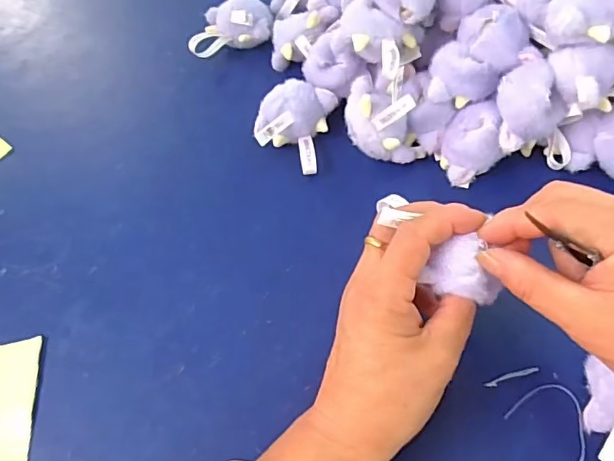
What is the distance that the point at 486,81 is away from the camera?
1.264ft

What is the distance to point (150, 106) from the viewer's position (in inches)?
19.95

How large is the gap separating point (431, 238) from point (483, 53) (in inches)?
7.56

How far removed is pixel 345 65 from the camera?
43.1cm

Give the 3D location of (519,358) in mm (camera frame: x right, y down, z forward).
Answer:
(138, 83, 330)

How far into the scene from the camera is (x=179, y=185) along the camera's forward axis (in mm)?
446

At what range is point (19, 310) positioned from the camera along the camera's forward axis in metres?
0.399

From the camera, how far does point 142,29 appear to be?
0.568 m

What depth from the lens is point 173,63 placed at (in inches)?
20.90

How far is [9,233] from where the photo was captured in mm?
437

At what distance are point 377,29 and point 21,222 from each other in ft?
1.085

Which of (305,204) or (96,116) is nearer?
(305,204)

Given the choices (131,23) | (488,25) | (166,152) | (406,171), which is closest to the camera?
(488,25)

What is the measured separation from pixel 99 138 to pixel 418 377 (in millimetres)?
373

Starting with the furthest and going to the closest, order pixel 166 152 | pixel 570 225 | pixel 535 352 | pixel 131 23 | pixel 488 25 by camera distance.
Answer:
pixel 131 23 → pixel 166 152 → pixel 488 25 → pixel 535 352 → pixel 570 225

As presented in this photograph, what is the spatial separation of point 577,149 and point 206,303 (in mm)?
307

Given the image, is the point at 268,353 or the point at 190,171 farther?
the point at 190,171

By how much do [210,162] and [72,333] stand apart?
0.567 feet

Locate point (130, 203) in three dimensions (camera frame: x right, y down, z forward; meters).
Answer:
(-0.147, -0.023, 0.441)

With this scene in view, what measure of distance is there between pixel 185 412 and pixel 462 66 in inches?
12.42

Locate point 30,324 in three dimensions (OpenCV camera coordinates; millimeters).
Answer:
(-199, 68, 392)

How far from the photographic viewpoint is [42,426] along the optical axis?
35.6cm

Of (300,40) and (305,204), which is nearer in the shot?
(305,204)
